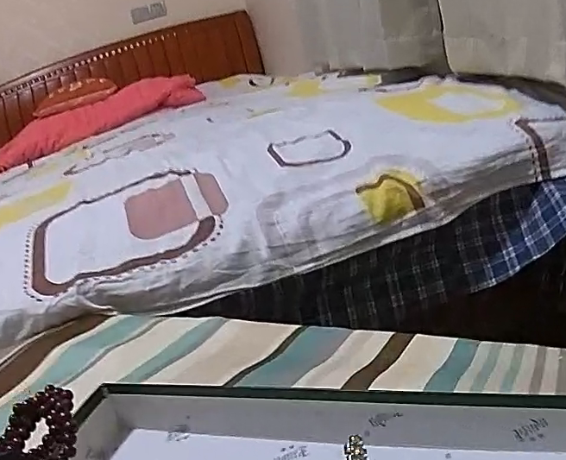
Pixel [145, 110] appears at a camera distance of 2.0m.
The real-world distance between pixel [177, 305] and pixel [405, 83] is approximately 0.9m.
Pixel [52, 404] and pixel [453, 243] are 0.6m apart.
